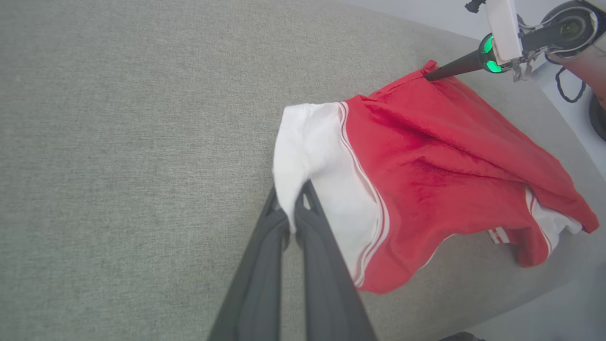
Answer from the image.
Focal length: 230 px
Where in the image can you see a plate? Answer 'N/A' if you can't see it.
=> N/A
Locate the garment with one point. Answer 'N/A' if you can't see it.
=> (441, 161)
